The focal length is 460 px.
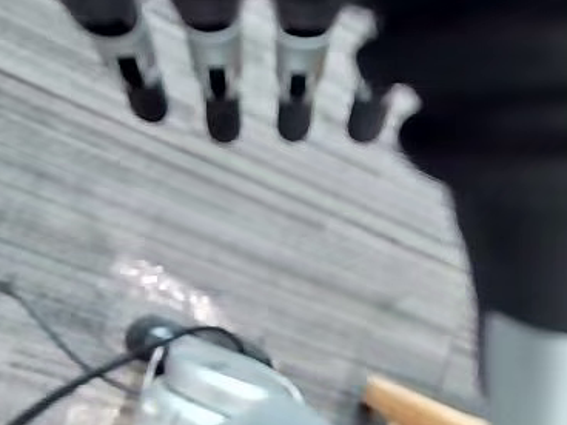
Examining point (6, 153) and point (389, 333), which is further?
point (389, 333)

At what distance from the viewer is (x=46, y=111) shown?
517mm

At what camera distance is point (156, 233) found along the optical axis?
53.9cm

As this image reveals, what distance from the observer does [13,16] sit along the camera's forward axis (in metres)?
0.52

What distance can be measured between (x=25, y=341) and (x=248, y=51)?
42.3cm

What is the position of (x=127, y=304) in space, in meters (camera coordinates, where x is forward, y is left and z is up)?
(0.523, 0.178, -0.103)

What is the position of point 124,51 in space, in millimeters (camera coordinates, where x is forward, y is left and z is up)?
(126, 43, 43)

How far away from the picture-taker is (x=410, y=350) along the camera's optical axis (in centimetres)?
62.5

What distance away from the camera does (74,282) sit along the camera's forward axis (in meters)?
0.51

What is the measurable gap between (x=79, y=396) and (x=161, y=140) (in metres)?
0.30

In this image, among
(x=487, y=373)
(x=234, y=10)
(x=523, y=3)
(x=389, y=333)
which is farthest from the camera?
(x=389, y=333)

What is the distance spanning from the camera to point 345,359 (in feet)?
1.95

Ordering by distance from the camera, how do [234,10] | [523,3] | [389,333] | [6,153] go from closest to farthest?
[523,3], [234,10], [6,153], [389,333]

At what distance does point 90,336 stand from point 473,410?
519 millimetres

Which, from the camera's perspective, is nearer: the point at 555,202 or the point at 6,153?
the point at 555,202

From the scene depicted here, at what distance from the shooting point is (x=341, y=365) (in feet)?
1.94

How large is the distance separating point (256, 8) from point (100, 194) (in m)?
0.30

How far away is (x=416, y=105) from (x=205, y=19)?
8.1cm

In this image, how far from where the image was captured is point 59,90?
0.52 m

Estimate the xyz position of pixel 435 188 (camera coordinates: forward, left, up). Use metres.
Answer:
(0.657, -0.212, 0.034)

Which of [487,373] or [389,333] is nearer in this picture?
[487,373]

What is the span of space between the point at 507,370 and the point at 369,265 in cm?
55.6

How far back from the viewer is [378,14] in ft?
0.19
